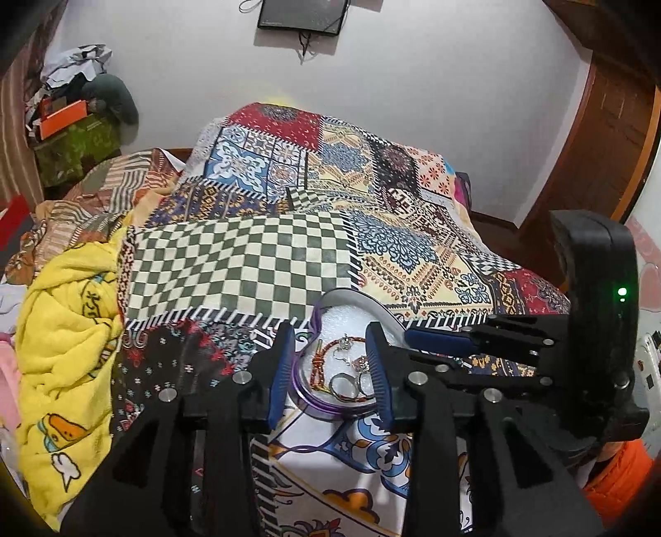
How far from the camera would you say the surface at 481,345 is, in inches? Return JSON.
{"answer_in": 6}
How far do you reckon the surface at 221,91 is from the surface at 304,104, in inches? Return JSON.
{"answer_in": 18}
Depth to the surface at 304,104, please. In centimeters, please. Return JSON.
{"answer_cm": 116}
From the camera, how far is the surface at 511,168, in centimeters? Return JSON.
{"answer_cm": 149}
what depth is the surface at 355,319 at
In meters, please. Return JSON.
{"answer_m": 0.21}
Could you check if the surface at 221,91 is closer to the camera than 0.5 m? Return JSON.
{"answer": false}
